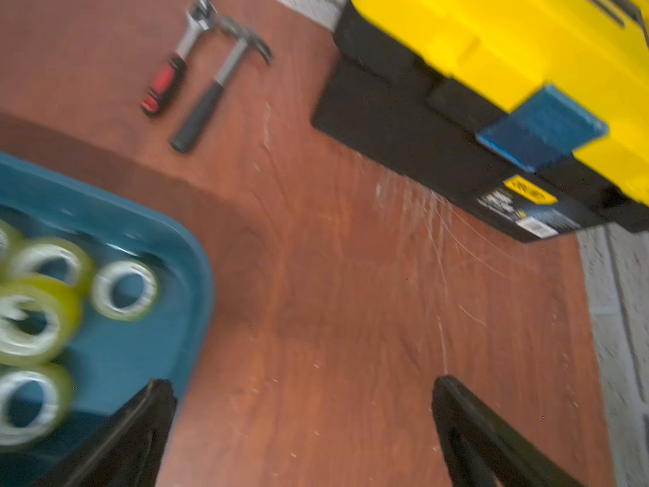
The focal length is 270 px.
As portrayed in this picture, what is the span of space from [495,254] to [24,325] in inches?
18.53

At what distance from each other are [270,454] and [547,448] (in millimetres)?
315

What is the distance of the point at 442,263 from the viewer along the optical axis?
13.15 inches

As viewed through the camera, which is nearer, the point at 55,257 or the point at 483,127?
the point at 55,257

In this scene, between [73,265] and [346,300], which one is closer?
[73,265]

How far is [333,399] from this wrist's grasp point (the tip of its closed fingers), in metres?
0.168

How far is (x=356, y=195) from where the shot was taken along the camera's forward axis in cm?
31.2

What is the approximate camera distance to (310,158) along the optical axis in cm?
30.2

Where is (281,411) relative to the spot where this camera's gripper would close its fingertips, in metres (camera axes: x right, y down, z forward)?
(-0.031, 0.079, 0.128)

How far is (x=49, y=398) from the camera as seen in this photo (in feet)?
0.520

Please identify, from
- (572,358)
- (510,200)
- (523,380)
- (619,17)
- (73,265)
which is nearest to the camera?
(73,265)

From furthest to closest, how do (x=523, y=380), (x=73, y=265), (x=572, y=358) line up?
(x=572, y=358), (x=523, y=380), (x=73, y=265)

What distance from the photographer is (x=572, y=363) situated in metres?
0.383

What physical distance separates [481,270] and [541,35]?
0.792 feet

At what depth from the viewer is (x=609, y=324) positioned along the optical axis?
1.418 ft

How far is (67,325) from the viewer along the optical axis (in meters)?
0.164

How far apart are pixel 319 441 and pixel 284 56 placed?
1.260 ft

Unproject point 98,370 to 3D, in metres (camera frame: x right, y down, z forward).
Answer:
(-0.159, 0.083, 0.182)

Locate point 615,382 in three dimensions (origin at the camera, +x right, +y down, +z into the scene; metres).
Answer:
(0.400, 0.179, 0.404)

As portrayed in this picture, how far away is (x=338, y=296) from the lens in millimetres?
273

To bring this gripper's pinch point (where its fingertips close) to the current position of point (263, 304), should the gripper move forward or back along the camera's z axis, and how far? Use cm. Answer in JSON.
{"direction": "forward", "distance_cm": 14.7}

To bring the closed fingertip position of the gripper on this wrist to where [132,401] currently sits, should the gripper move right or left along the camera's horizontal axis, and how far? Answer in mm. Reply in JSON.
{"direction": "left", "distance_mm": 51}

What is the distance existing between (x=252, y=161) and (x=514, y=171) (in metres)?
0.256

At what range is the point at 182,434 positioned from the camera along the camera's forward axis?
193mm

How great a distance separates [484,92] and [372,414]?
0.266m

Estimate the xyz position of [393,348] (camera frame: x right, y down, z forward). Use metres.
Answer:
(0.068, 0.098, 0.280)

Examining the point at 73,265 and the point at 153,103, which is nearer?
the point at 73,265
